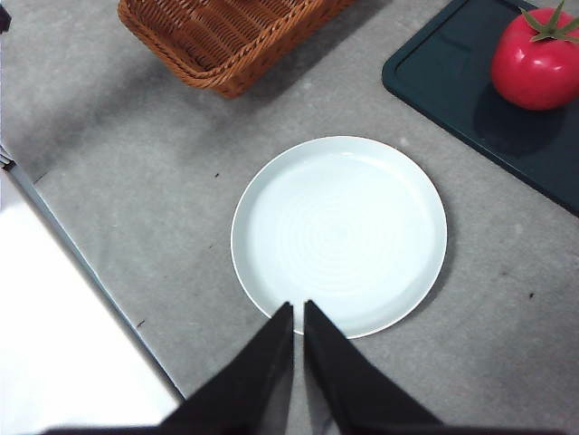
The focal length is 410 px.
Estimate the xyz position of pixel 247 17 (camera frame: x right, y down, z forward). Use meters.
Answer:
(-0.058, -0.235, 0.485)

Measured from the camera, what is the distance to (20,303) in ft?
1.340

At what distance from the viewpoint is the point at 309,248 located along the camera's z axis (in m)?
0.365

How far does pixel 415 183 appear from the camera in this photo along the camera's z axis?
36.1 centimetres

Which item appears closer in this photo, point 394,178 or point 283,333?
point 283,333

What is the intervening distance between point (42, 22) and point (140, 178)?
1.096 ft

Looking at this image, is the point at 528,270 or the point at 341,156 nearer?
the point at 528,270

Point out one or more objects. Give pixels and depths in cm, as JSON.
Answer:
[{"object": "basket", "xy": [225, 37], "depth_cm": 48.0}, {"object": "tomato", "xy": [540, 62], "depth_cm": 32.1}, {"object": "tray", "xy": [453, 82], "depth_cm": 40.1}, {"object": "plate", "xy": [270, 273], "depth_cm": 36.2}]

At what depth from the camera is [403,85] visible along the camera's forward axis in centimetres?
40.8

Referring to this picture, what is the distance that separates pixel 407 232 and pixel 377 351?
0.335ft

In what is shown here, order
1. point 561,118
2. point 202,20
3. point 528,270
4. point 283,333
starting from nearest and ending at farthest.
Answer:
1. point 283,333
2. point 528,270
3. point 561,118
4. point 202,20

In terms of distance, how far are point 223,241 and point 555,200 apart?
29.0 cm

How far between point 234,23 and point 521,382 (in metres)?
0.463

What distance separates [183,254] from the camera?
0.392m

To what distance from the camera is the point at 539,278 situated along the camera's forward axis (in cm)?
32.1

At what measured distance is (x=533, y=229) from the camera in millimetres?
336

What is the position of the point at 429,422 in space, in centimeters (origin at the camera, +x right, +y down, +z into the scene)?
(2.1, 3.3, 6.7)

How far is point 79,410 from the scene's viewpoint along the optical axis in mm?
354
